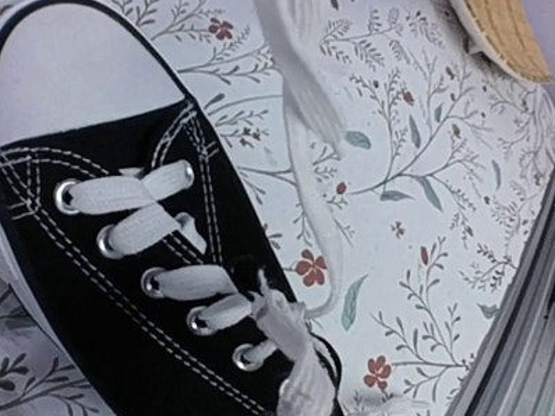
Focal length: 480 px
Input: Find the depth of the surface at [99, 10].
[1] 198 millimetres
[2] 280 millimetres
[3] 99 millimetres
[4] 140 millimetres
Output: 4
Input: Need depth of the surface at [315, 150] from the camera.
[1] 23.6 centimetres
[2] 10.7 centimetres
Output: 1
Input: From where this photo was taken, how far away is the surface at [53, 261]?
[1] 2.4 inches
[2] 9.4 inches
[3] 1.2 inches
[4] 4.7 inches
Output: 4
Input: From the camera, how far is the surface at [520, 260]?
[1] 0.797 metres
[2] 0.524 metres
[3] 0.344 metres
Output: 3
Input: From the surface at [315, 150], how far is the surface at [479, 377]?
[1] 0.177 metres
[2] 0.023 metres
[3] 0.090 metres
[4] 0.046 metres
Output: 1
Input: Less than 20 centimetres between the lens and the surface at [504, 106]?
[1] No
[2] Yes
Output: 1
